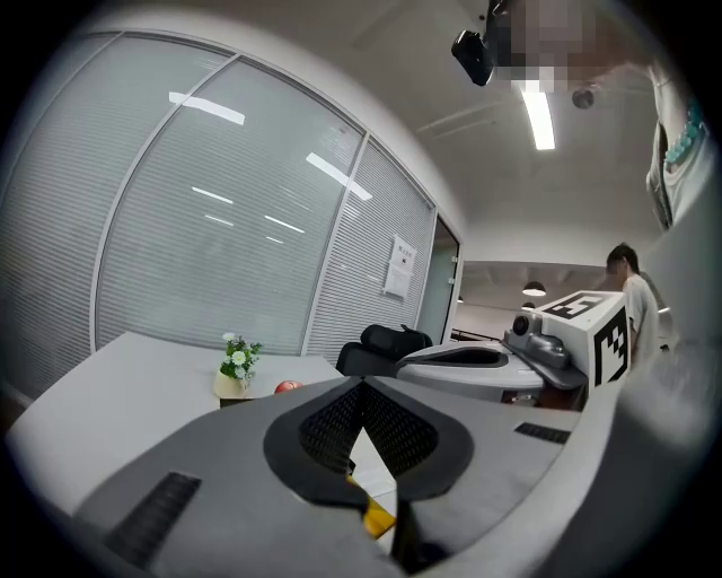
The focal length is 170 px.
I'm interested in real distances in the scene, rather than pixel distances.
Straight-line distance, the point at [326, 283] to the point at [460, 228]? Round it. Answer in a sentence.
The segment joining the point at [326, 283] and the point at [460, 228] has a length of 2.3 meters.
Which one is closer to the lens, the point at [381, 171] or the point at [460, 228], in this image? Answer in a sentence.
When the point at [381, 171] and the point at [460, 228] are compared by distance to the camera, the closer is the point at [381, 171].
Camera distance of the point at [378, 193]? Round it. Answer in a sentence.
The estimated depth of the point at [378, 193] from the camera is 1.2 meters.
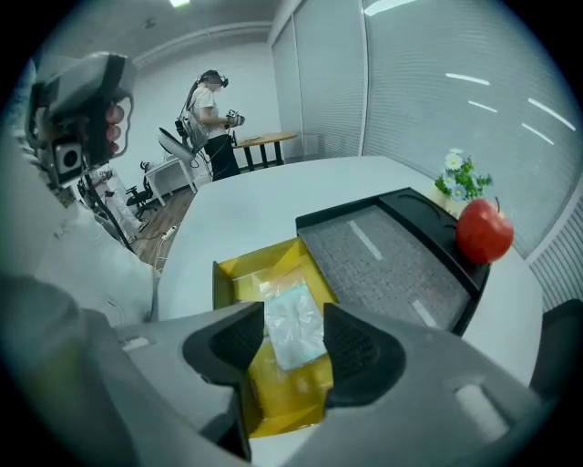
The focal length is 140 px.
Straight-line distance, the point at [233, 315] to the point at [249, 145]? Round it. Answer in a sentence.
The segment joining the point at [233, 315] and the point at [249, 145] has a length of 1.7 meters.
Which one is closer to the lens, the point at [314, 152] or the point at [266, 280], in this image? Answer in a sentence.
When the point at [314, 152] and the point at [266, 280] are compared by distance to the camera, the closer is the point at [266, 280].
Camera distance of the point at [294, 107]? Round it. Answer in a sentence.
The estimated depth of the point at [294, 107] from the camera is 1.5 meters.
